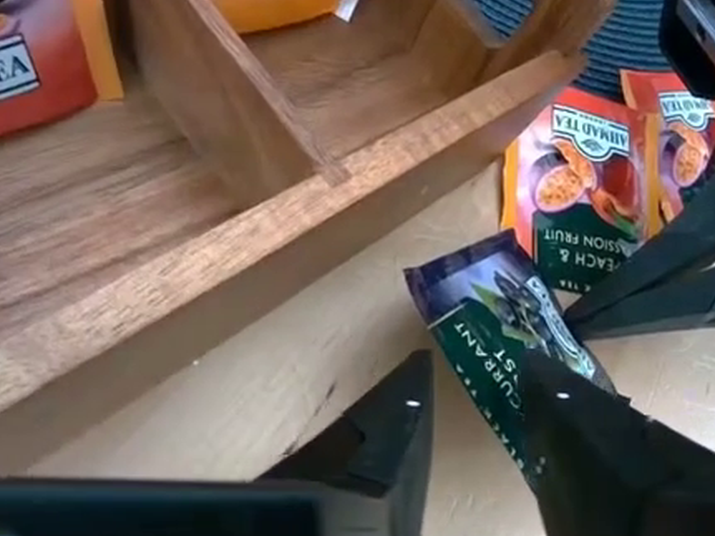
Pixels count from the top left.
camera depth of point (249,392):
5 inches
estimated depth of point (52,208):
5 inches
range to the dark blackcurrant tea sachet at (496,316):
5 inches
point (77,98) distance to camera:
5 inches
